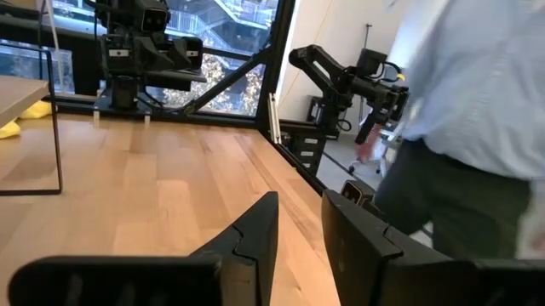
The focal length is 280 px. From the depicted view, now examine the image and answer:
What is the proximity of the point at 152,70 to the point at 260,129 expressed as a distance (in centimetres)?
37.1

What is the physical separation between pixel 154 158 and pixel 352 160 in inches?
104.15

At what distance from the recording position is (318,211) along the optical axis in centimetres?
47.1

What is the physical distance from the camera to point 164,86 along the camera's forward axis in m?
0.979

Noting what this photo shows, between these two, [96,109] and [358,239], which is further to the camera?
[96,109]

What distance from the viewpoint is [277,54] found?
747 mm

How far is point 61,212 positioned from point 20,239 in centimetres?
5.3

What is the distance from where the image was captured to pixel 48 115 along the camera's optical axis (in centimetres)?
59.6

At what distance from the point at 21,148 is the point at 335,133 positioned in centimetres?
77.4

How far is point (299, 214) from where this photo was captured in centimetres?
44.9

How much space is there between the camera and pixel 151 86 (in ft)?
3.163

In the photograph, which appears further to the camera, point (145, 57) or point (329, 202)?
point (145, 57)

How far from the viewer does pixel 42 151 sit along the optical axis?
0.458 metres

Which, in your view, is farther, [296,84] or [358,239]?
[296,84]

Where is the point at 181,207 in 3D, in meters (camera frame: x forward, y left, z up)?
(0.400, 0.136, -0.076)

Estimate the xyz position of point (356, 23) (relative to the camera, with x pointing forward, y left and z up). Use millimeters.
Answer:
(3020, -896, 1461)

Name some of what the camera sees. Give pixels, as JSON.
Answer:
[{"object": "person", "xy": [477, 127]}]

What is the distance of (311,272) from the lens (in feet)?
1.097
